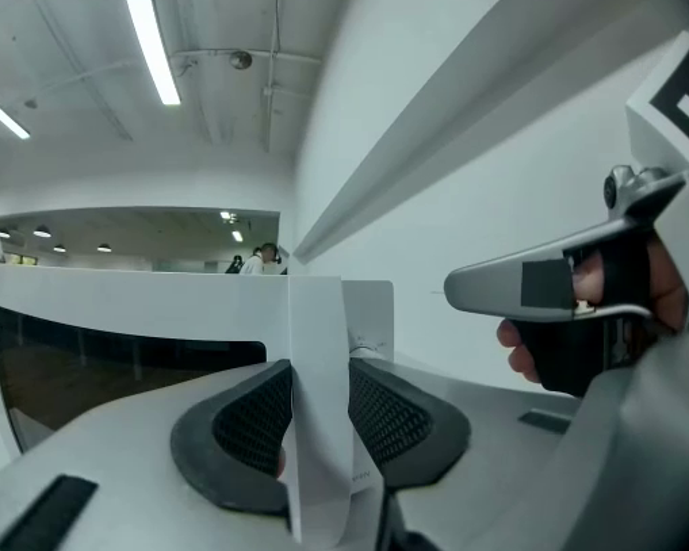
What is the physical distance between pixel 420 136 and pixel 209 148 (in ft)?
10.567

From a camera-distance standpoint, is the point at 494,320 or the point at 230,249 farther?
the point at 230,249

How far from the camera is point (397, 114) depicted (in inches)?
19.03

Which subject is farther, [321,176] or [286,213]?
[286,213]

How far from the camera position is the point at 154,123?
5.732 feet

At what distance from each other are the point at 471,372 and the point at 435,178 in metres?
0.579

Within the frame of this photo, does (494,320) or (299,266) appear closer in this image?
(494,320)

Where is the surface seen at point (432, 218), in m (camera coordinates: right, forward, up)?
(0.285, 0.621, 0.178)

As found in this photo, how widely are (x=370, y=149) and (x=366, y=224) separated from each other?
0.438 m

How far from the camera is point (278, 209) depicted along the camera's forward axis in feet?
8.837

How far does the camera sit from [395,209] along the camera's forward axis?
31.73 inches

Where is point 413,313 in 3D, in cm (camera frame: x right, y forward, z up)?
(24.6, 71.7, -13.6)

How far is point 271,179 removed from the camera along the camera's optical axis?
2666 millimetres

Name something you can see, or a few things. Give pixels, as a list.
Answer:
- dark window (115,368)

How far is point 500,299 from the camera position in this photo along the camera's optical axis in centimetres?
9.0

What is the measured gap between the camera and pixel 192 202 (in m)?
2.244

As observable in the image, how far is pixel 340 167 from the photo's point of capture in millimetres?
935

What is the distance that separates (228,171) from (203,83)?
125.4cm
